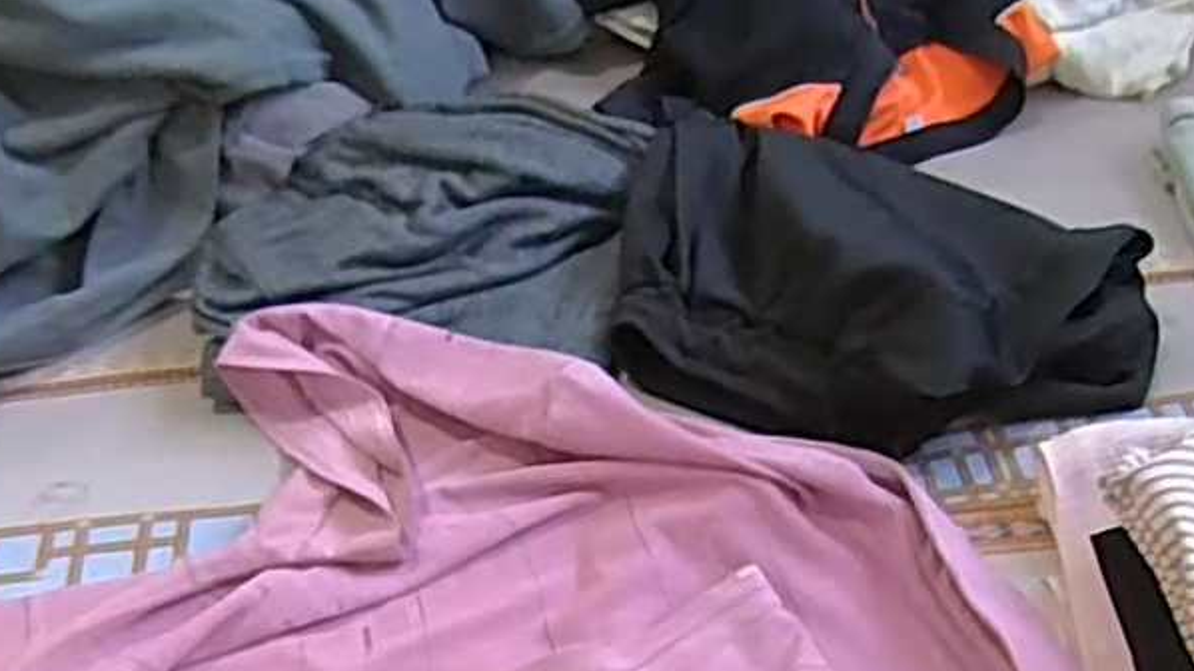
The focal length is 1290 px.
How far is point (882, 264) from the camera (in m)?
0.604
